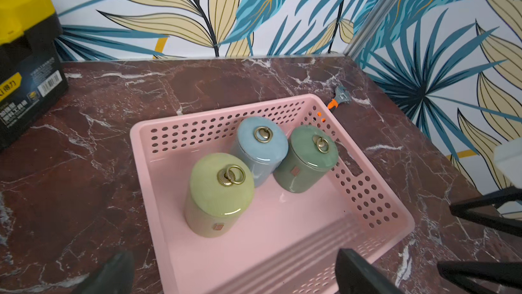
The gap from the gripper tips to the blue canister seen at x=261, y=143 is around 0.210 m.
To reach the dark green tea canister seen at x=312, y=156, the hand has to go right.
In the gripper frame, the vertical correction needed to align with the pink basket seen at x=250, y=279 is 0.199 m down.
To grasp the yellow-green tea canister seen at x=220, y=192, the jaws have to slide left.
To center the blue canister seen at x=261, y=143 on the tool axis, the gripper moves 0.038 m right and 0.054 m down.
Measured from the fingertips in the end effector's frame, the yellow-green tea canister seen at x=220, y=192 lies 0.015 m left, 0.074 m down and 0.127 m forward.
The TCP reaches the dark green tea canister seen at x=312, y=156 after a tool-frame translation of 0.115 m right, 0.080 m down and 0.208 m forward.
